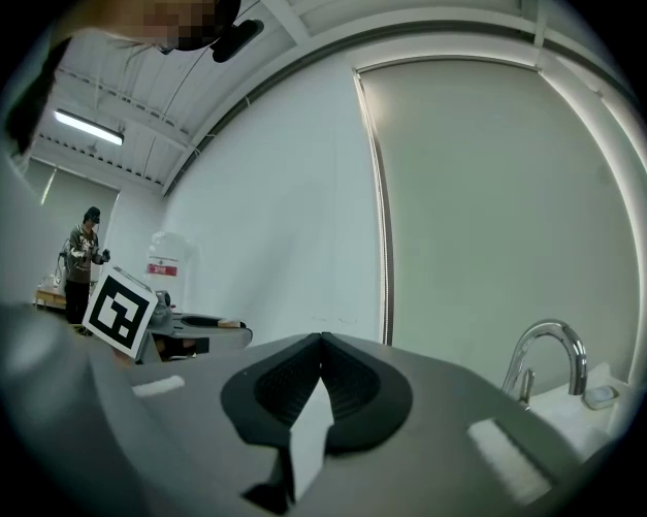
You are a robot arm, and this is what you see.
Point x=419, y=300 is at a depth of 40.3 cm.
Point x=282, y=137 is at a depth of 58.6 cm.
Point x=270, y=183 is at a depth of 54.3 cm.
Point x=369, y=247 is at a depth of 33.5 cm.
Point x=228, y=312 is at a depth of 53.2 cm.
Point x=454, y=208 is at a depth of 39.2 cm.
The estimated distance from point x=228, y=312 to point x=290, y=269 is 34.5 cm.
